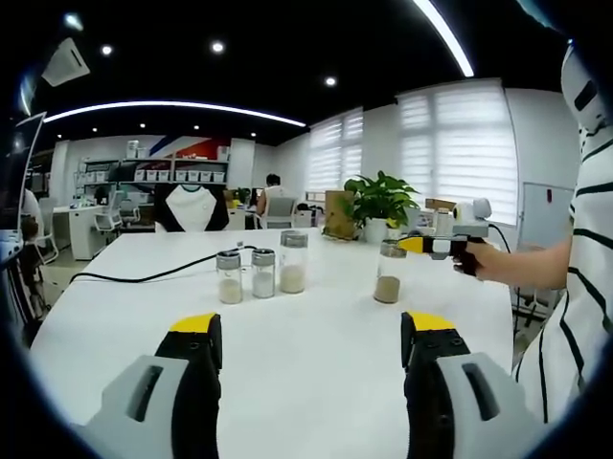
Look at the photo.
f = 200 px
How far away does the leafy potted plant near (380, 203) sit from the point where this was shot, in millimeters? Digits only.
881
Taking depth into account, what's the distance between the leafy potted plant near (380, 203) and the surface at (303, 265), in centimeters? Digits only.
61.4
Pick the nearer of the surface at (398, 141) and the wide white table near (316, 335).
wide white table near (316, 335)
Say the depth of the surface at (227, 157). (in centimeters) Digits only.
457.4
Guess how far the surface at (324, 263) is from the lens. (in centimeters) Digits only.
61.1
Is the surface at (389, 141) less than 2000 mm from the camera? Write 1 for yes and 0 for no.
0
